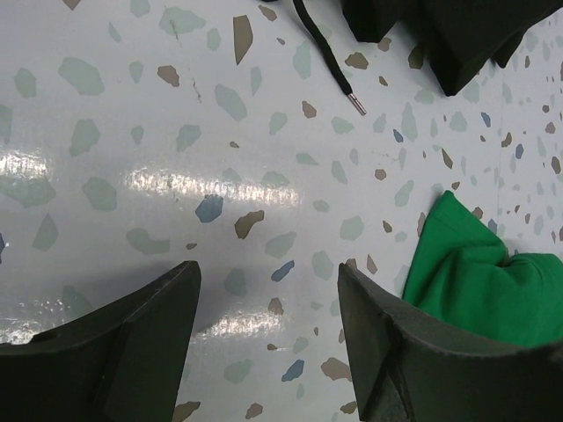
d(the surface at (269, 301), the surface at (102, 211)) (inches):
4
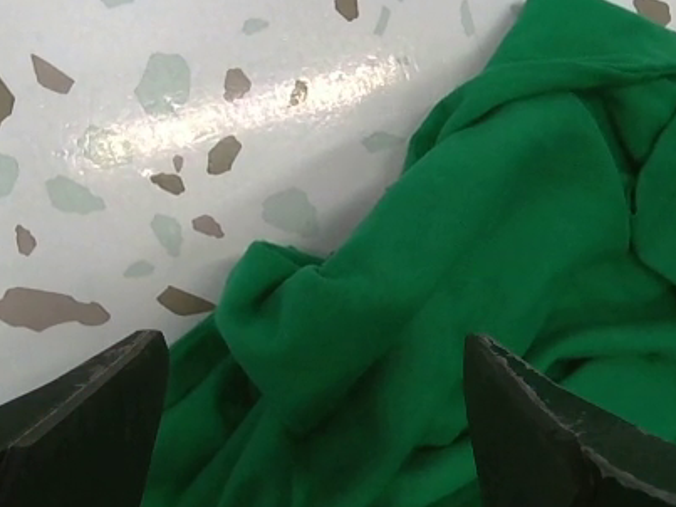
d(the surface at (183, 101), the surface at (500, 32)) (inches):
5
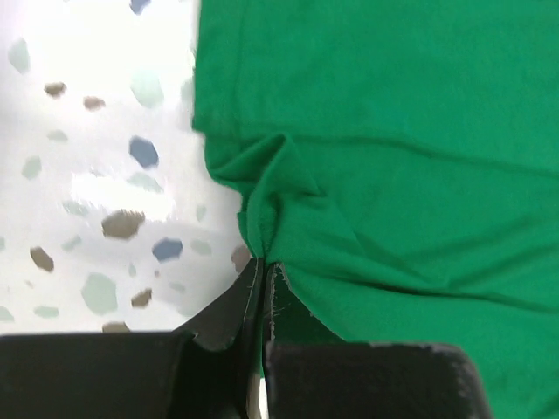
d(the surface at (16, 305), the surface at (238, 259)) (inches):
5
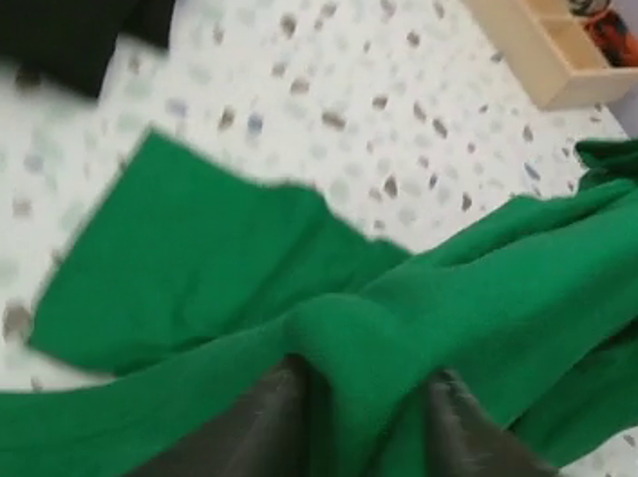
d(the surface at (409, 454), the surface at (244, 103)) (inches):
16
